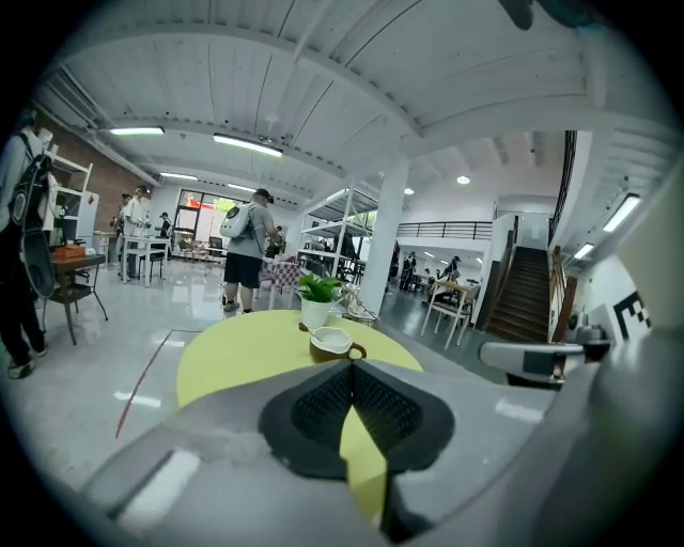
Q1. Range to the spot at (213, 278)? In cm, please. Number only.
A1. 305.0

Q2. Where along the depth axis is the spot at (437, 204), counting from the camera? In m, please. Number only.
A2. 5.608

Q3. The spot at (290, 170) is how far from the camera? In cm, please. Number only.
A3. 324.6

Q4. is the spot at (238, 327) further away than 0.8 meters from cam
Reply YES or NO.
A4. NO.

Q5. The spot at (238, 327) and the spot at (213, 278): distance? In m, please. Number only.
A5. 3.762

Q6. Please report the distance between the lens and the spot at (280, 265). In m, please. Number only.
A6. 1.958

